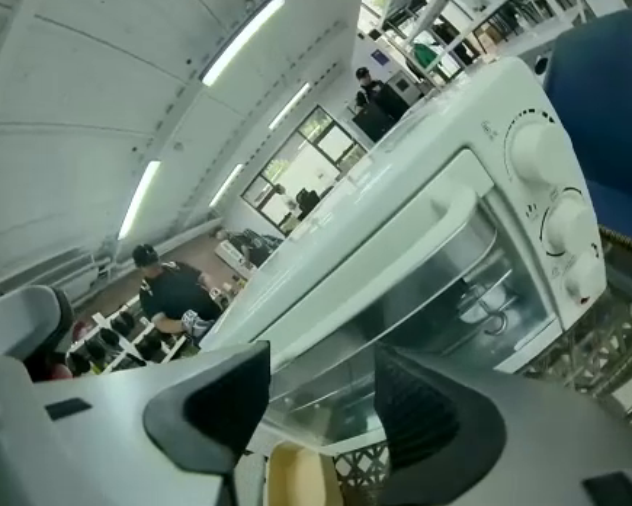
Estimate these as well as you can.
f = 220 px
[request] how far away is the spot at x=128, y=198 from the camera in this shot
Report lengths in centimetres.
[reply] 249 cm.
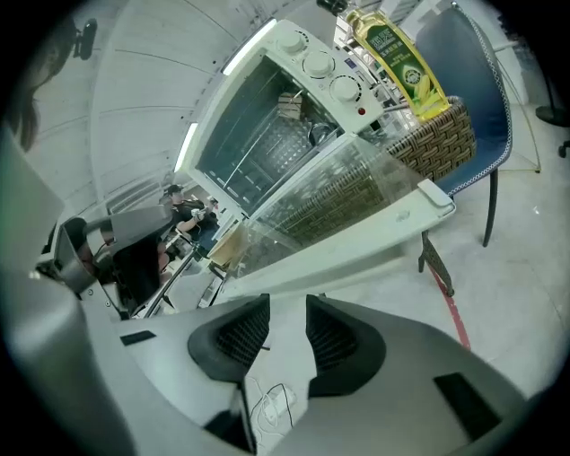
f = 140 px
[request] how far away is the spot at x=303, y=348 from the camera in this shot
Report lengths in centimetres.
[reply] 64 cm.
